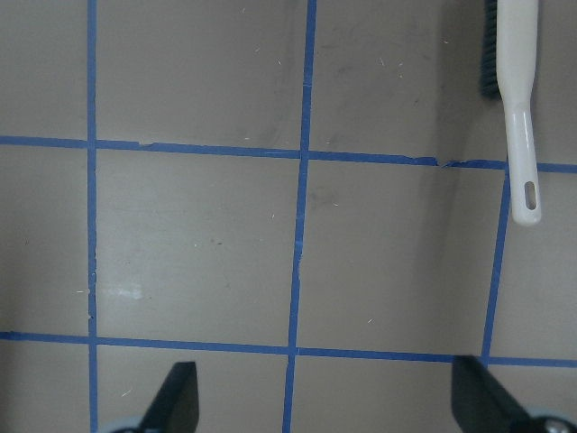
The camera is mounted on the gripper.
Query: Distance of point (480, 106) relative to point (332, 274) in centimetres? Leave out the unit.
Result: 25.5
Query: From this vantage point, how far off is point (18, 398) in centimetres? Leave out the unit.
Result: 52.5
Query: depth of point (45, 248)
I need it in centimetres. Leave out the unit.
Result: 49.6
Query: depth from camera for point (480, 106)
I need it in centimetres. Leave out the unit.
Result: 47.1
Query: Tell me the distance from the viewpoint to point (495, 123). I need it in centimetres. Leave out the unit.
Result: 47.4
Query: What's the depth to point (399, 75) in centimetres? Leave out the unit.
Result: 46.6
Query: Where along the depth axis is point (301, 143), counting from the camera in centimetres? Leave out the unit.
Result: 47.8
